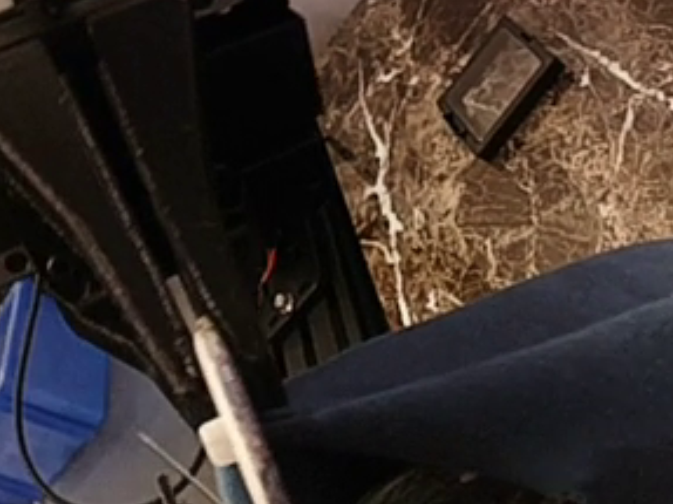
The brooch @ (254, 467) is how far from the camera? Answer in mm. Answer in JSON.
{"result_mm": 97}
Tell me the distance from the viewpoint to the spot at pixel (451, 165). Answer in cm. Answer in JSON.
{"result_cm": 46.2}
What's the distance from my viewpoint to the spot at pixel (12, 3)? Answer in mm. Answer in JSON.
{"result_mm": 156}
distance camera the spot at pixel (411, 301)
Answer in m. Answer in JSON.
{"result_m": 0.447}
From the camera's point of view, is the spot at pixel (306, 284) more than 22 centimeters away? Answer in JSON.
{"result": true}
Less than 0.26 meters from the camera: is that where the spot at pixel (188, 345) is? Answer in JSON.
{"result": true}
